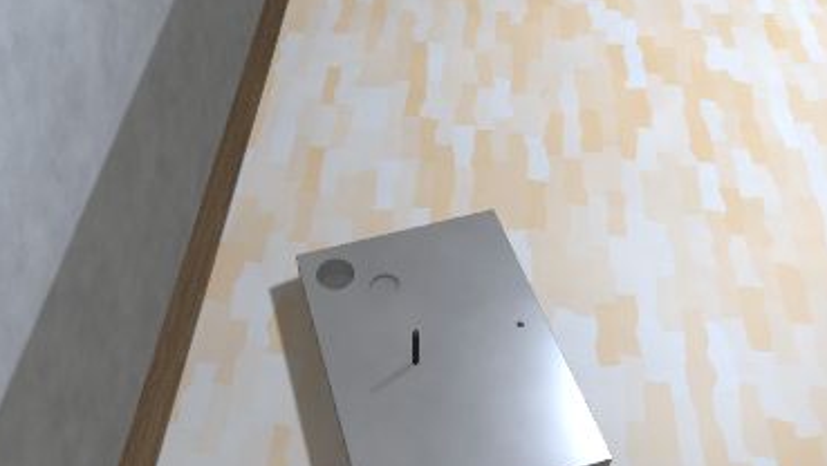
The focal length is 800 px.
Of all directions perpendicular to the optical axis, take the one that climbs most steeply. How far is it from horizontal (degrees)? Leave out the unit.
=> 38
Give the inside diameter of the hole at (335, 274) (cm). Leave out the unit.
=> 2.5
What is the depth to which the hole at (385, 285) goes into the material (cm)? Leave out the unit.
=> 0.4
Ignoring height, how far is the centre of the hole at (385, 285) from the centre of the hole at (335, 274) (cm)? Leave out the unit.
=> 3.4
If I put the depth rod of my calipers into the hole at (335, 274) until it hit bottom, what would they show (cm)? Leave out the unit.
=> 1.8
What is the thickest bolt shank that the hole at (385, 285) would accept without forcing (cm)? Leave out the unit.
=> 1.8
